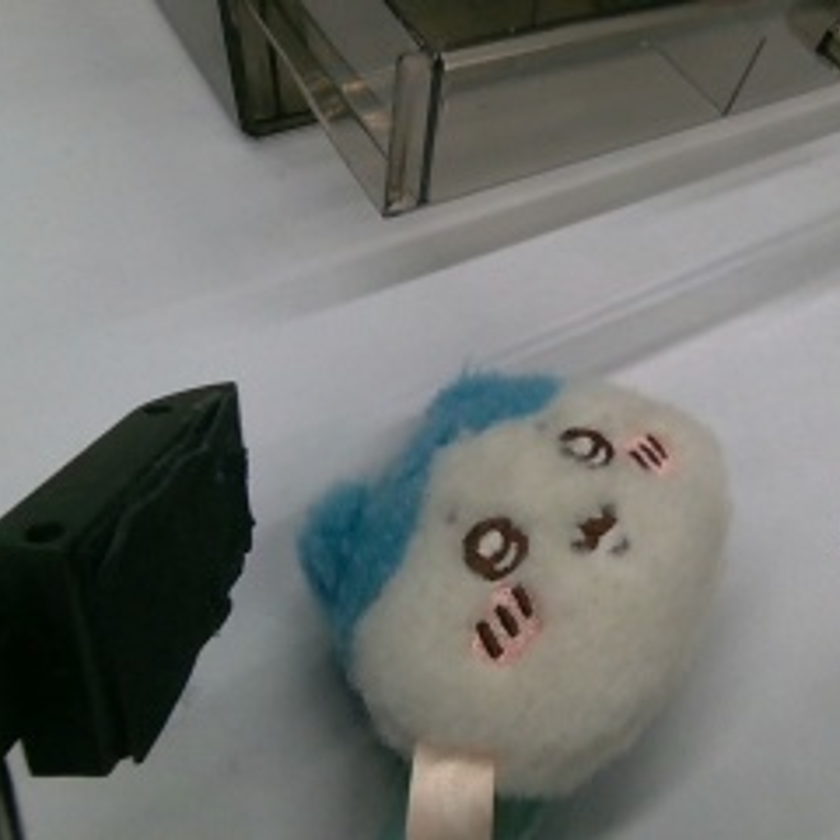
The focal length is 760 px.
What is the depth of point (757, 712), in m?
0.12
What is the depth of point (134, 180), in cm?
17.0
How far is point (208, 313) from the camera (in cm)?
15.2
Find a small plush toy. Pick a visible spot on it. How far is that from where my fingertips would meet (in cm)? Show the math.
Where the fingertips would meet: at (565, 470), depth ≈ 11.4 cm
Small plush toy: at (540, 586), depth ≈ 9.5 cm
Ahead = object depth - fingertip depth = 9.5 - 11.4 = -1.9 cm
Right of the fingertips ≈ -0.5 cm
Down from the fingertips ≈ 1.3 cm
Straight-line distance = √(ahead² + right² + down²) = √((-1.9)² + (-0.5)² + 1.3²) = 2.4 cm
